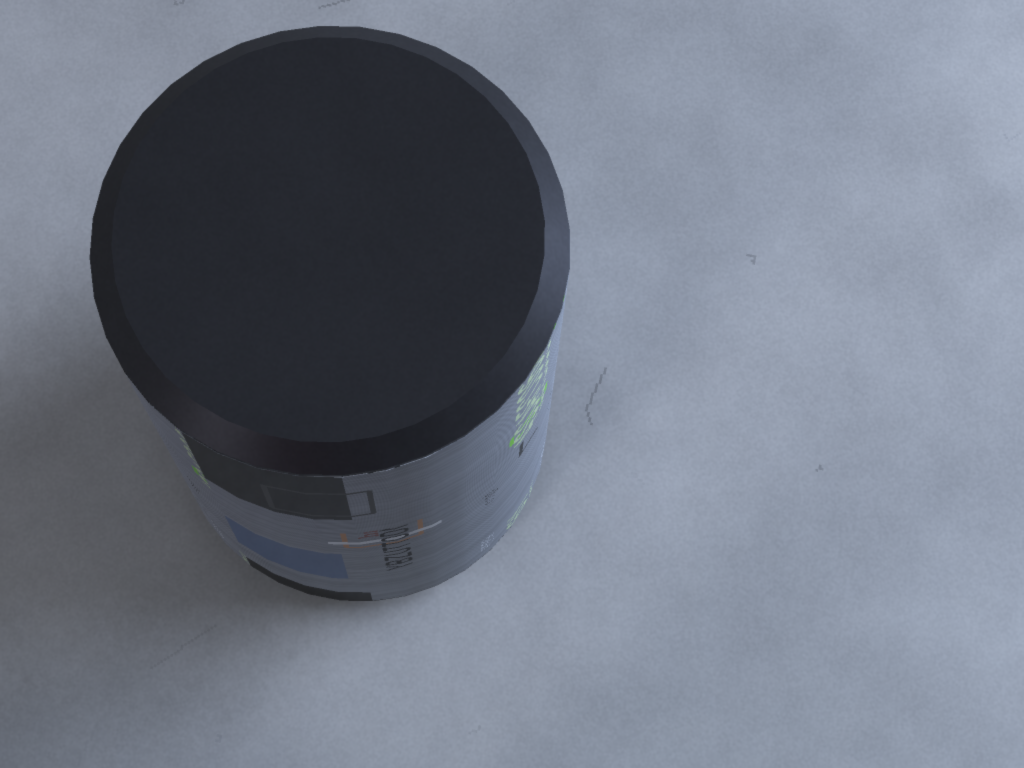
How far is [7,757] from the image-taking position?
39.0cm

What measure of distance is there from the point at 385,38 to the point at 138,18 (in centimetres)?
13.7

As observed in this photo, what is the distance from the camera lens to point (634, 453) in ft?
1.345

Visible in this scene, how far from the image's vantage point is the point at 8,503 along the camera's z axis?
1.326 feet

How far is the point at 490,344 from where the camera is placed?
0.986 ft

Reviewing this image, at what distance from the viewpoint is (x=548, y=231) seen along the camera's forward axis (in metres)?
0.307

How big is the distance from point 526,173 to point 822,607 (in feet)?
0.443

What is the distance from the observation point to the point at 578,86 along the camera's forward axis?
0.433 metres

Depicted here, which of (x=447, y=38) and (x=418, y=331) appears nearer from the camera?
(x=418, y=331)

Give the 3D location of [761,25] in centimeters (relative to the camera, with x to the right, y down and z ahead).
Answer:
(5.5, -7.8, 43.9)

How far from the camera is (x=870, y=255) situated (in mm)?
424

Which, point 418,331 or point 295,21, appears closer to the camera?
point 418,331

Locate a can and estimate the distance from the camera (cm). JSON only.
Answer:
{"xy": [339, 303], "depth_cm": 30.2}

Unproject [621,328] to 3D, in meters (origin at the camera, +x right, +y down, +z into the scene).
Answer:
(0.023, -0.012, 0.418)

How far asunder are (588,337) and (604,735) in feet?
0.270

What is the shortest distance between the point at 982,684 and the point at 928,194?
0.343ft

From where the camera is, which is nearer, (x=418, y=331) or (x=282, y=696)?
(x=418, y=331)

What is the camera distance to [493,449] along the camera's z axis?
0.323 metres
